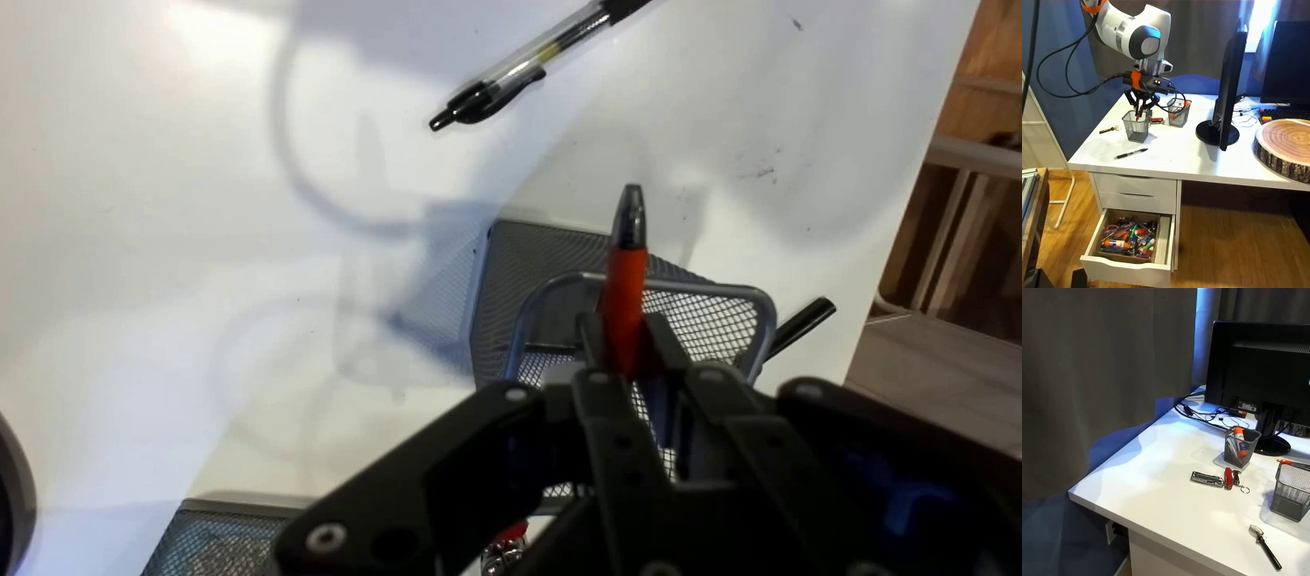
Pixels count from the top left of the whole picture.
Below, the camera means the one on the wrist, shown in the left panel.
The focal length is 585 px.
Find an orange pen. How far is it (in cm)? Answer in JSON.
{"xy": [624, 288], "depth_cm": 15.5}
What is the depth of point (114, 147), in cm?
23.3
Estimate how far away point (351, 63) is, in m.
0.240
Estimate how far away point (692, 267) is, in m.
0.320
